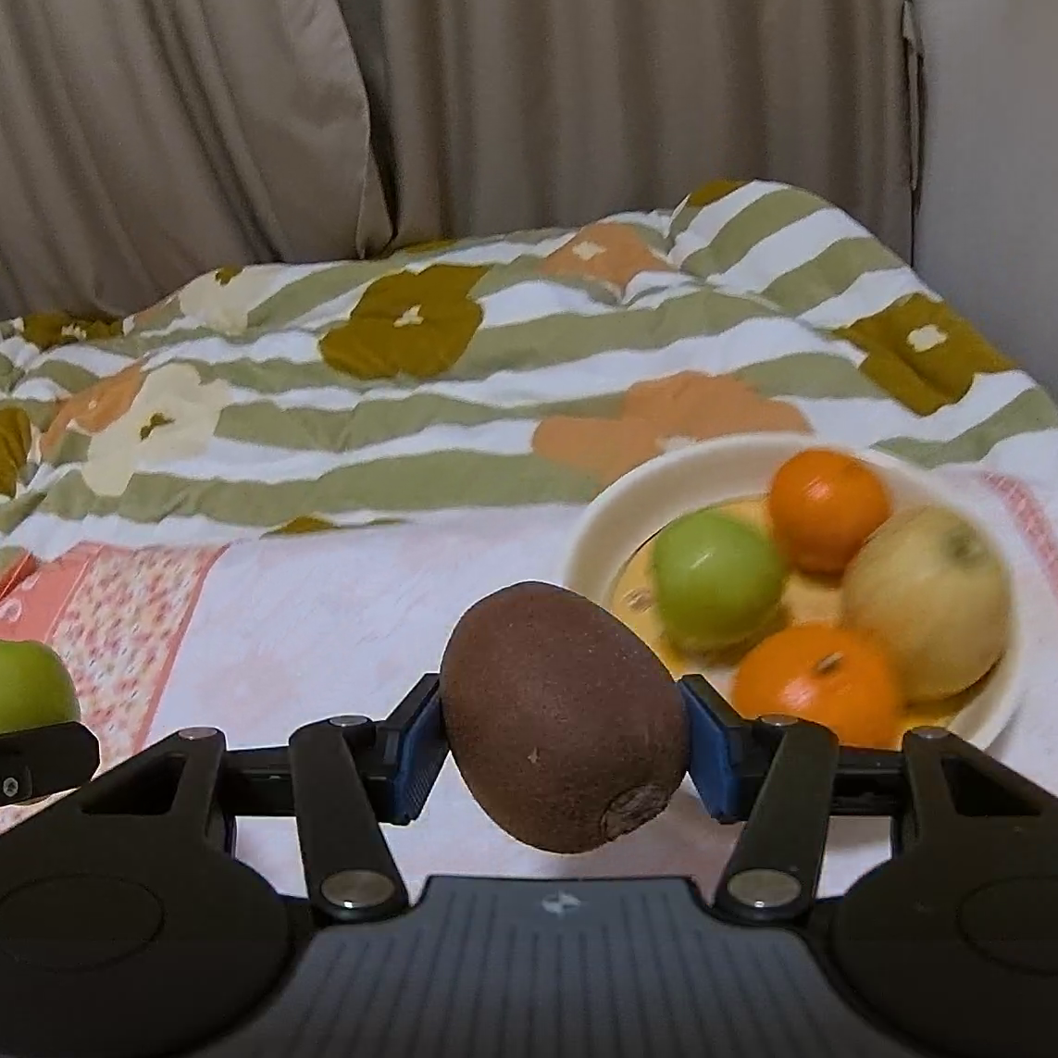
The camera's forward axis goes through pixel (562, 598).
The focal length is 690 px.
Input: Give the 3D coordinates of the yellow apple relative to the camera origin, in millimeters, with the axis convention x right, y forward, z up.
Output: (129, 215, -26)
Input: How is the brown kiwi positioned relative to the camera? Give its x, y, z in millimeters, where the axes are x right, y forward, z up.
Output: (1, 114, -32)
